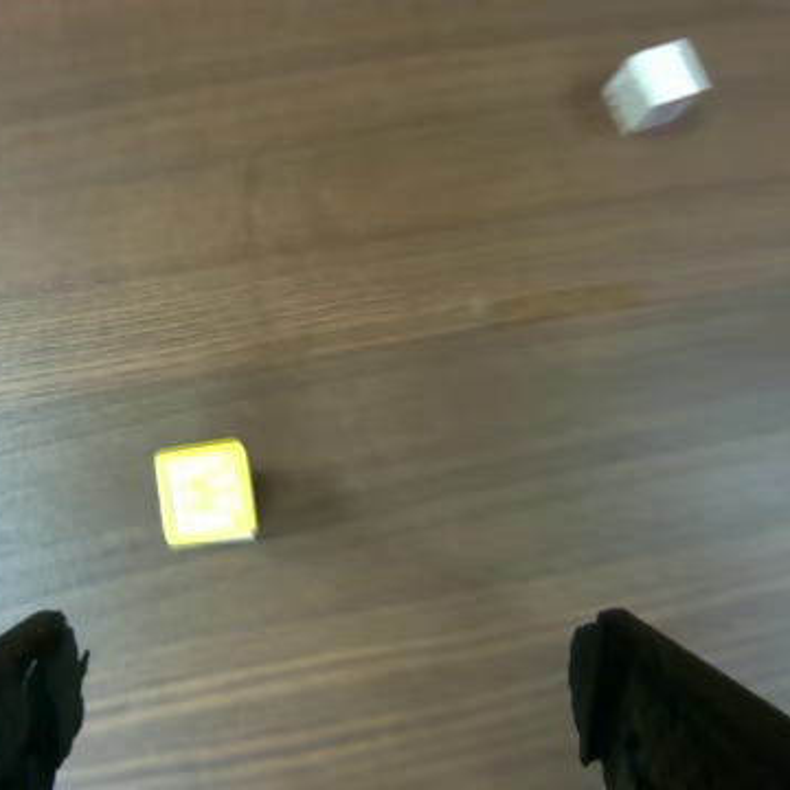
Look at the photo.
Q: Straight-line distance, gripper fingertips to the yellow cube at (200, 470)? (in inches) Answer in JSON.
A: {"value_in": 5.8}
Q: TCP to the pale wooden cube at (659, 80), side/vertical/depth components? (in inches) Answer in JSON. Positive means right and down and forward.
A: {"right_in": 6.4, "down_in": -2.3, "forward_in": 12.7}
